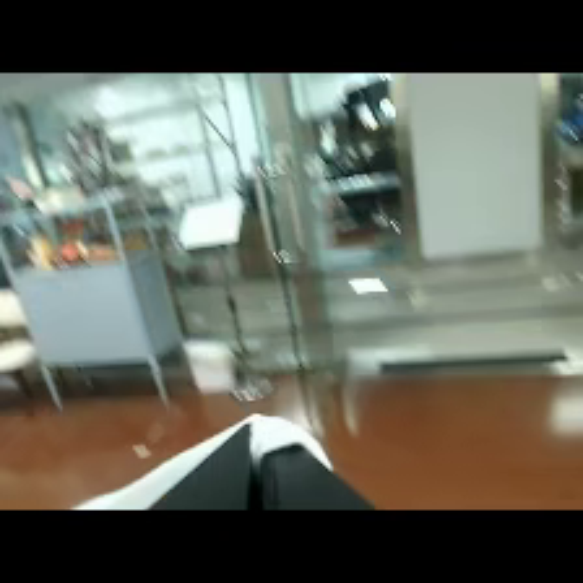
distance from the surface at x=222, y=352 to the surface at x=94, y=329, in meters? 0.697 meters
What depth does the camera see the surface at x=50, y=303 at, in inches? 125.7 inches
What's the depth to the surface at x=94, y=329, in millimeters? 3188 millimeters
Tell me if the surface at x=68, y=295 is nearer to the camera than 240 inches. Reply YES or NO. YES
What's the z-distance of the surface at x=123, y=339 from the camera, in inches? 124.6 inches
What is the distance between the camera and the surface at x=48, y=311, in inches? 126.6 inches
